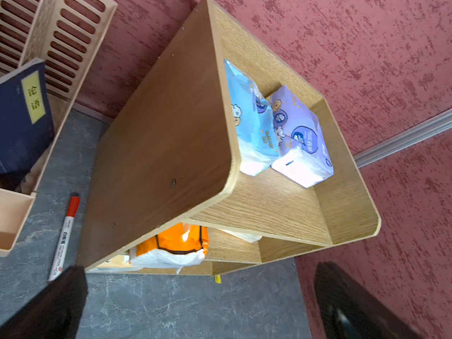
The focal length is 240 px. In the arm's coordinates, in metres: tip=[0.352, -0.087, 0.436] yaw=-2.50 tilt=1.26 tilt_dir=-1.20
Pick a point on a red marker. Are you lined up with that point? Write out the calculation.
Red marker: at (61, 249)
Going straight down, the gripper lands at: (14, 333)
Error right in the image ≈ 0.023 m
Error up in the image ≈ 0.110 m
Image right, in the arm's axes = (cos(yaw), sin(yaw)) = (cos(-2.50), sin(-2.50)) = (-0.801, -0.598)
Image up, in the arm's axes = (-sin(yaw), cos(yaw)) = (0.598, -0.801)
Move = error right · image right + error up · image up = 0.023 · (-0.801, -0.598) + 0.110 · (0.598, -0.801) = (0.047, -0.102) m
Goal = tip + move = (0.352, -0.087) + (0.047, -0.102) = (0.399, -0.189) m
Distance to move = √(0.047² + (-0.102)²) = 0.112 m
Lined up (within 0.02 m)? 0.112 ≥ 0.02, so no
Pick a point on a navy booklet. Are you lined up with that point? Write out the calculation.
Navy booklet: at (4, 112)
Going straight down, the gripper lands at: (14, 333)
Error right in the image ≈ -0.132 m
Error up in the image ≈ 0.231 m
Image right, in the arm's axes = (cos(yaw), sin(yaw)) = (cos(-2.50), sin(-2.50)) = (-0.801, -0.598)
Image up, in the arm's axes = (-sin(yaw), cos(yaw)) = (0.598, -0.801)
Move = error right · image right + error up · image up = -0.132 · (-0.801, -0.598) + 0.231 · (0.598, -0.801) = (0.244, -0.106) m
Goal = tip + move = (0.352, -0.087) + (0.244, -0.106) = (0.596, -0.193) m
Distance to move = √(0.244² + (-0.106)²) = 0.266 m
Lined up (within 0.02 m)? 0.266 ≥ 0.02, so no
